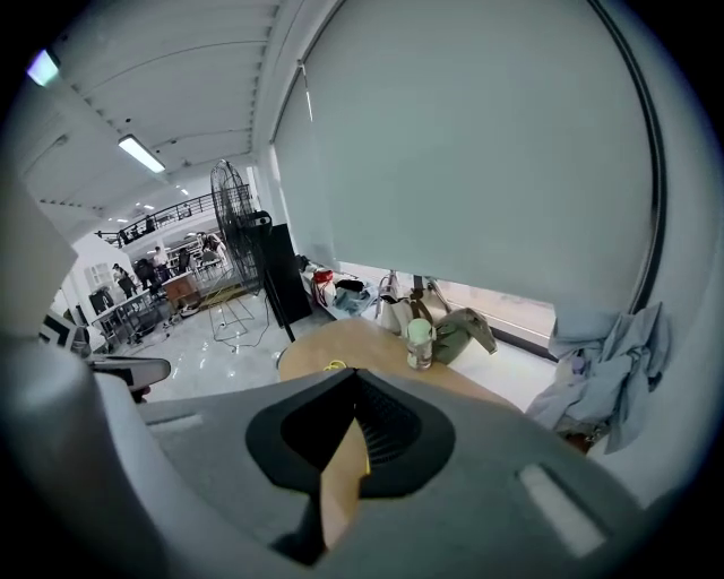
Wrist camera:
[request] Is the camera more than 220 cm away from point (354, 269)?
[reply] nope
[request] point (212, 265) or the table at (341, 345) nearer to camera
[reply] table at (341, 345)
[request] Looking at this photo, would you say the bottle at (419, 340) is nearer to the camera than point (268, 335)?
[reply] yep
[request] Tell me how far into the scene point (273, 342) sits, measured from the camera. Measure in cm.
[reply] 152.5
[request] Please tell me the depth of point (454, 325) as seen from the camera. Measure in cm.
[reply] 52.1
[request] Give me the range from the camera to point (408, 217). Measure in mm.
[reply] 744
